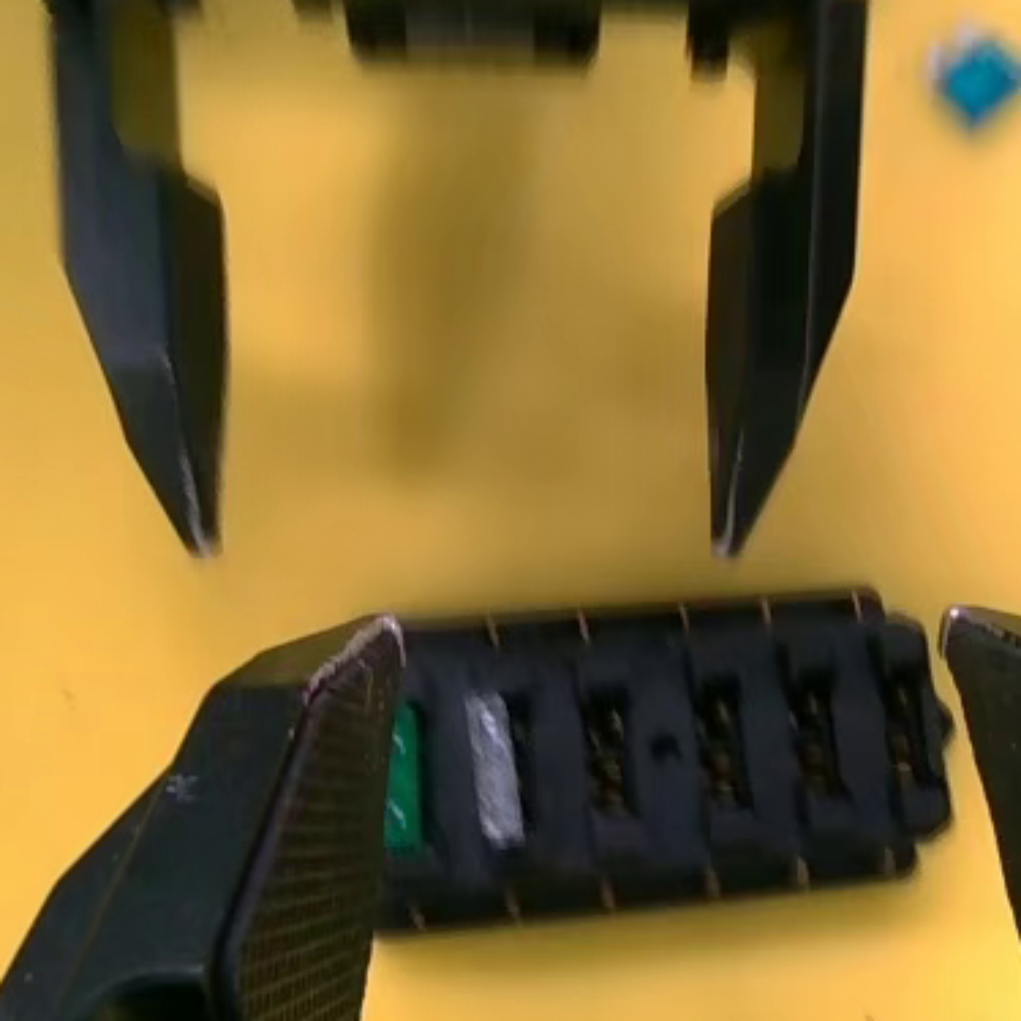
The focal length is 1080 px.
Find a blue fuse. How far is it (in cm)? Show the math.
Position in the image: (981, 74)
Edge pixels: (953, 41), (1006, 103)
Size in pixels = √((1006 - 953)² + (103 - 41)²) = 82 px
Actual size ≈ 1.7 cm
Distance = focal length × actual size / size in pixels = 1080 × 1.7 / 82 = 22.4 cm
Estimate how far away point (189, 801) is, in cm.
6.8
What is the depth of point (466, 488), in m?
0.19
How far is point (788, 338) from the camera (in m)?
0.14
